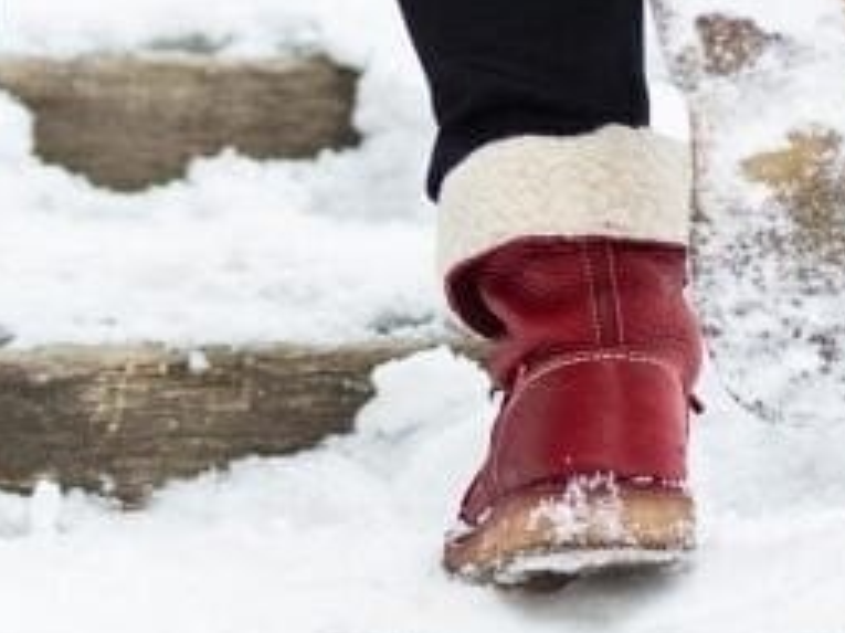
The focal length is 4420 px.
What is the distance between the camera and the weathered wood plank located at <114, 412> in meters?
2.28 m
the depth at the red leather boot located at <790, 41> in meters?
1.82 m
How far does the camera sit from the white fur boot cuff located at <564, 193> in meters?
2.00 m
am i right that the spot at <376, 518> is further from camera than the spot at <747, 369>
Return a boolean.
true
How far back from the lens is the spot at <843, 280> in meters?
1.82 m
What distance is there between the white fur boot cuff located at <564, 193> and the weathered wood plank located at <114, 412> in meters?
0.39 m
What is the true 3D distance from the spot at <843, 280> to the red leather boot located at <790, 41> in meters?
0.10 m
